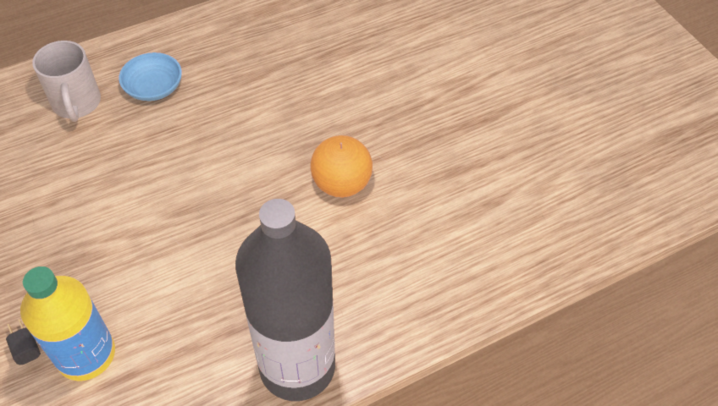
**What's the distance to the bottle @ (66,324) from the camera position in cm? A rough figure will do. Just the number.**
83

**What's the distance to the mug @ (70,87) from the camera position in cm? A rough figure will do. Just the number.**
110

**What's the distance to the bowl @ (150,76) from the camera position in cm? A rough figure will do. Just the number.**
119

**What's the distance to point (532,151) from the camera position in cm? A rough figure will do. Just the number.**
112

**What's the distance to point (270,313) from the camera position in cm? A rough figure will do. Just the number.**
74

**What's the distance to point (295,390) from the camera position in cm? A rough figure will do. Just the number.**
88

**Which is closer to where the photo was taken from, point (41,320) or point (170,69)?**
point (41,320)

